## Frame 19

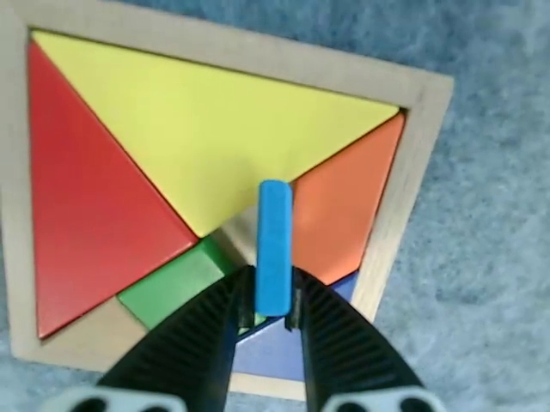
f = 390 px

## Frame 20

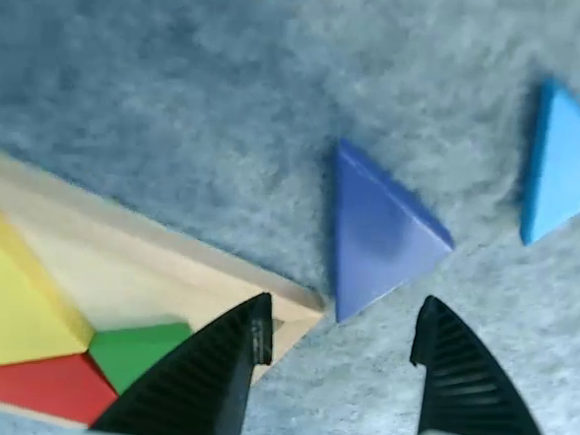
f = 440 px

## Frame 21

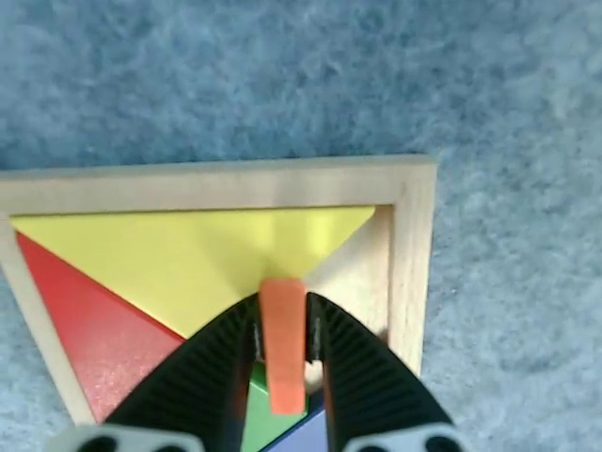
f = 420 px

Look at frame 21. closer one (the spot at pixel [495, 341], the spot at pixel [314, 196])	the spot at pixel [314, 196]
